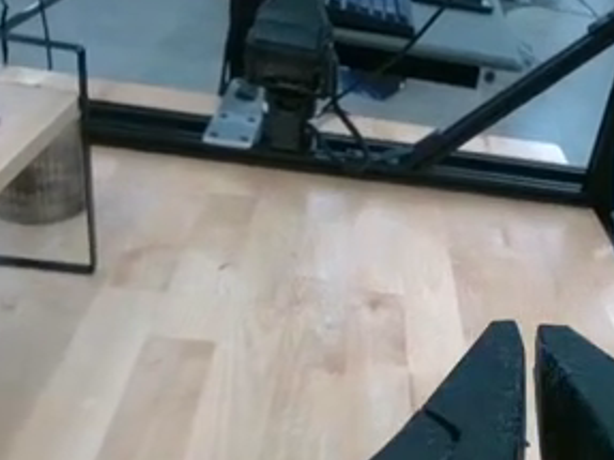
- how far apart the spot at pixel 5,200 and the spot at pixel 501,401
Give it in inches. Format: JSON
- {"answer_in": 24.2}
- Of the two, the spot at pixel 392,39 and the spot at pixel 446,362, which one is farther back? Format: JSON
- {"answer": "spot at pixel 392,39"}
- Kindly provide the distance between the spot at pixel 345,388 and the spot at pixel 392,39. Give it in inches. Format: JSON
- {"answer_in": 25.8}
